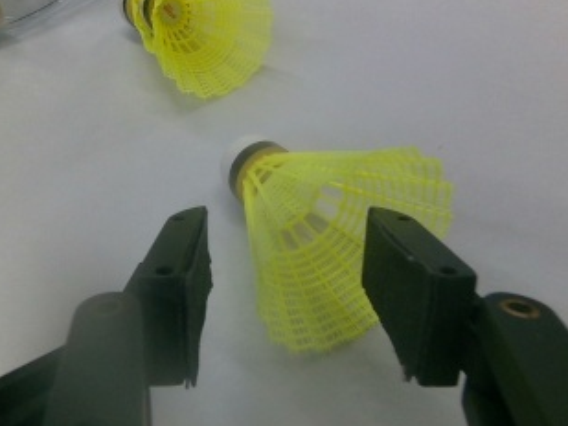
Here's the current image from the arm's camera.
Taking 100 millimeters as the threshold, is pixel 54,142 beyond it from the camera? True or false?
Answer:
True.
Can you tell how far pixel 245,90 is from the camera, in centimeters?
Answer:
Roughly 20.9 centimeters.
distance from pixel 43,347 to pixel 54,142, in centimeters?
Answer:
Roughly 11.0 centimeters.
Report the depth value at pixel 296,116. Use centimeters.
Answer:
Roughly 19.4 centimeters.
